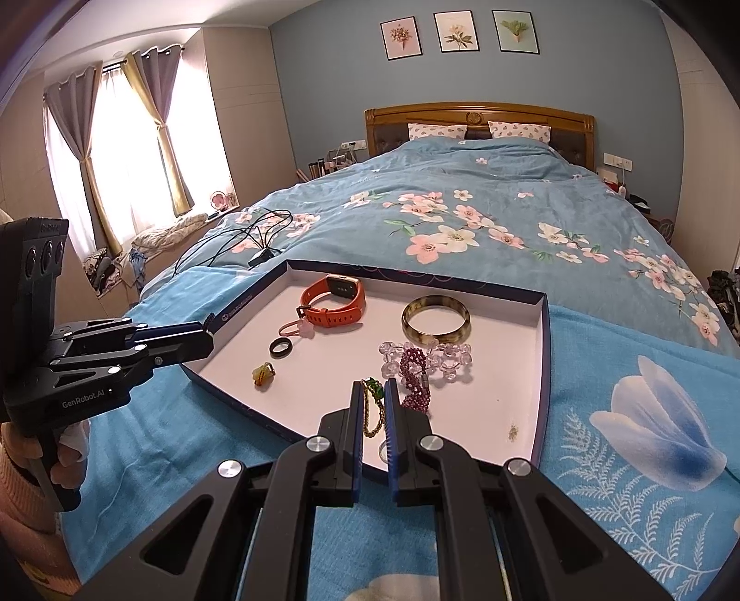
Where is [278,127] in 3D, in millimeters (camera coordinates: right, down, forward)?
(-931, -1926, 2251)

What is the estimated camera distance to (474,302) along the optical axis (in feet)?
0.840

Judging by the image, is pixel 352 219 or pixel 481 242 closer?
pixel 481 242

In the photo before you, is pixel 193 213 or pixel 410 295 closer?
pixel 410 295

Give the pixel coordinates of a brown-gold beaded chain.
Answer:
[373,407]

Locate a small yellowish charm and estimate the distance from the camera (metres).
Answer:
(264, 372), 0.222 metres

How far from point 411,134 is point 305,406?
2.162 m

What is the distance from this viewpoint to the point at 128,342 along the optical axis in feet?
0.441

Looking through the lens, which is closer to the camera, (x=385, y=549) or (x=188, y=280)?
(x=385, y=549)

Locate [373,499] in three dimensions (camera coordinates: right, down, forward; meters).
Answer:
(0.001, 0.106, 0.144)

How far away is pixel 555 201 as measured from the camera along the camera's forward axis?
2.621 feet

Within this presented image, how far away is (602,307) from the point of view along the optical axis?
346mm

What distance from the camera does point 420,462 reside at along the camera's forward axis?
2.84 inches

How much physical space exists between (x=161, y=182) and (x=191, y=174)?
11.41 inches

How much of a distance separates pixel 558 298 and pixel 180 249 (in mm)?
2332

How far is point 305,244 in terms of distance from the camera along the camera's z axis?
23.35 inches

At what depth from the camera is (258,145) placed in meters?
2.156

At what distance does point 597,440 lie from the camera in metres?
0.135

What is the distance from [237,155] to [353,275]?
2505 millimetres
